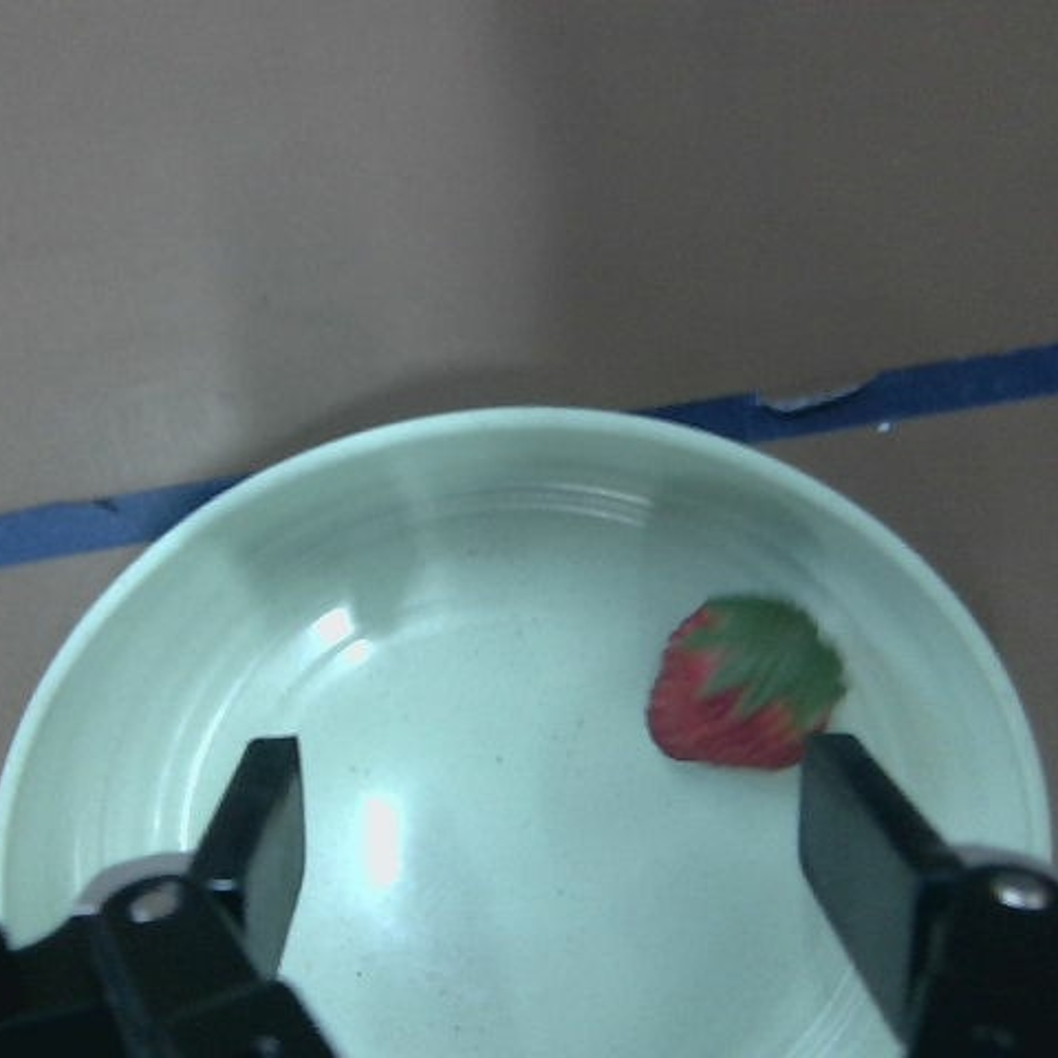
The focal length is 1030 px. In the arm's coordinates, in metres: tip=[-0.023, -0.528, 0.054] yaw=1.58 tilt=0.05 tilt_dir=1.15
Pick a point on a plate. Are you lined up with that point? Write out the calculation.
Plate: at (444, 596)
Where the gripper would land: (532, 679)
Offset right in the image: about -0.017 m
Offset up in the image: about 0.017 m
Image right, in the arm's axes = (cos(yaw), sin(yaw)) = (cos(1.58), sin(1.58)) = (-0.009, 1.000)
Image up, in the arm's axes = (-sin(yaw), cos(yaw)) = (-1.000, -0.009)
Move = offset right * image right + offset up * image up = -0.017 * (-0.009, 1.000) + 0.017 * (-1.000, -0.009) = (-0.017, -0.017) m
New position = tip + move = (-0.023, -0.528) + (-0.017, -0.017) = (-0.040, -0.545) m
Length of the move = sqrt((-0.017)^2 + (-0.017)^2) = 0.024 m
Lined up (within 0.02 m)? 0.024 >= 0.02, so no
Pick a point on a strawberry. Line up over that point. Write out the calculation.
Strawberry: at (748, 684)
Where the gripper would land: (532, 679)
Offset right in the image: about 0.036 m
Offset up in the image: about 0.006 m
Image right, in the arm's axes = (cos(yaw), sin(yaw)) = (cos(1.58), sin(1.58)) = (-0.009, 1.000)
Image up, in the arm's axes = (-sin(yaw), cos(yaw)) = (-1.000, -0.009)
Move = offset right * image right + offset up * image up = 0.036 * (-0.009, 1.000) + 0.006 * (-1.000, -0.009) = (-0.006, 0.036) m
New position = tip + move = (-0.023, -0.528) + (-0.006, 0.036) = (-0.029, -0.492) m
Length of the move = sqrt((-0.006)^2 + 0.036^2) = 0.036 m
Lined up before moving (within 0.02 m)? 0.036 >= 0.02, so no
